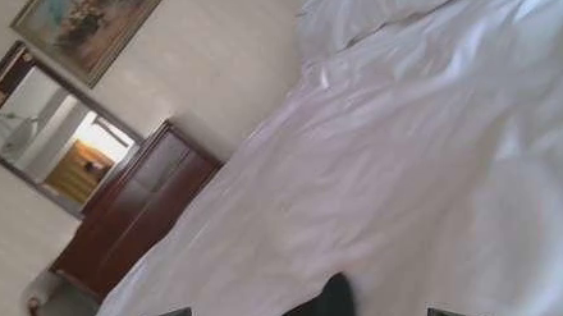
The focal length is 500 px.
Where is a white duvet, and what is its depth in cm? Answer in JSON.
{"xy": [480, 149], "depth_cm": 39.5}
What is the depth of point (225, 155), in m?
3.446
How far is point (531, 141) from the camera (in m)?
0.327
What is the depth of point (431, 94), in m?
0.562
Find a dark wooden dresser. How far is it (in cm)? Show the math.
Position in the image: (131, 213)
Edges: (70, 282), (193, 142)
Span in pixels = sqrt((193 - 70)**2 + (282 - 142)**2) = 186 px
True span ~ 112.3 cm
Depth = focal length * true span / span in pixels = 500 * 112.3 / 186 = 301.9 cm
